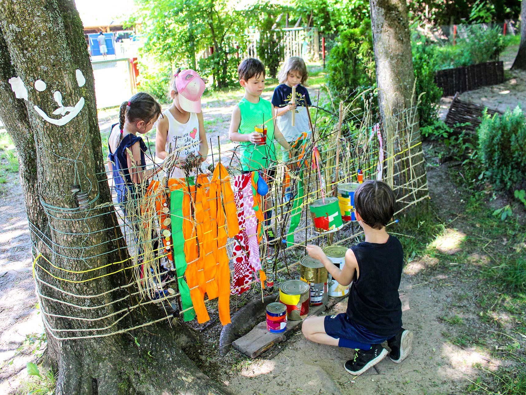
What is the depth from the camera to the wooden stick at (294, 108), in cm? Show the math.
Edges: (294, 85), (292, 126)
Real size across the line of sight ≈ 36.7 cm
Size in the image = √((294 − 292)² + (126 − 85)²) = 41 px
Focal length ≈ 410 px
Distance = focal length × real size ÷ size in the image = 410 × 36.7 ÷ 41 = 367.0 cm
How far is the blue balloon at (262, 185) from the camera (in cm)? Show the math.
Edges: (259, 173), (259, 194)
Real size across the line of sight ≈ 14.4 cm
Size in the image = 194 − 173 = 21 px
Distance = focal length × real size ÷ size in the image = 410 × 14.4 ÷ 21 = 281.1 cm
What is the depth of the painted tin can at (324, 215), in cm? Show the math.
Edges: (322, 198), (329, 232)
Real size across the line of sight ≈ 26.9 cm
Size in the image = √((329 − 322)² + (232 − 198)²) = 35 px
Distance = focal length × real size ÷ size in the image = 410 × 26.9 ÷ 35 = 315.1 cm
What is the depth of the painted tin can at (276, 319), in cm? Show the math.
Edges: (276, 302), (277, 333)
Real size across the line of sight ≈ 21.5 cm
Size in the image = √((277 − 276)² + (333 − 302)²) = 31 px
Distance = focal length × real size ÷ size in the image = 410 × 21.5 ÷ 31 = 284.4 cm
